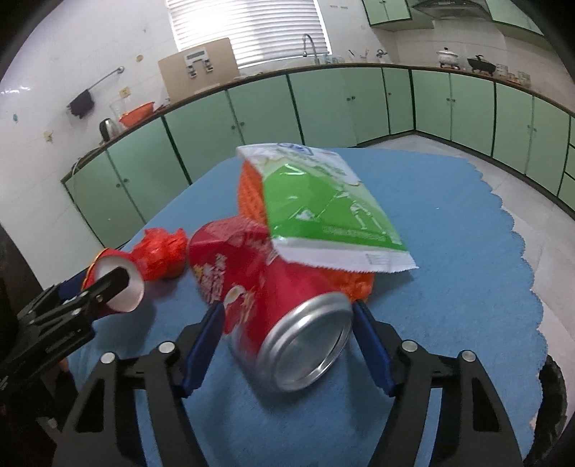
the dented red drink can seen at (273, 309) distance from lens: 9.1 cm
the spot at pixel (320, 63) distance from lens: 157.8 cm
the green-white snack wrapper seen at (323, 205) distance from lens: 13.1 cm
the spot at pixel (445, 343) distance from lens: 10.4 cm
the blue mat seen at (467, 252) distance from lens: 14.6 cm
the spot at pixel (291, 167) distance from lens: 15.0 cm
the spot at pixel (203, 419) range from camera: 10.4 cm
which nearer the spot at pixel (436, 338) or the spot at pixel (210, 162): the spot at pixel (436, 338)
